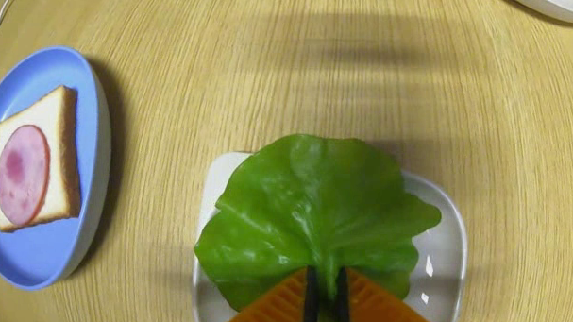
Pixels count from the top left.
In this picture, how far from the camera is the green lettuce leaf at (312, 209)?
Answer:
Depth: 14.5cm.
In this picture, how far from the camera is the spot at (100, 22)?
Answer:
Depth: 23.4cm.
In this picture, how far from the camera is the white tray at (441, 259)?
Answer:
Depth: 14.3cm.
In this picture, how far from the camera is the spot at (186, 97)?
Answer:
Depth: 19.4cm.
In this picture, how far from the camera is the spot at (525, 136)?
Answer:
Depth: 15.5cm.
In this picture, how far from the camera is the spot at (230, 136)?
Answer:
Depth: 18.2cm.
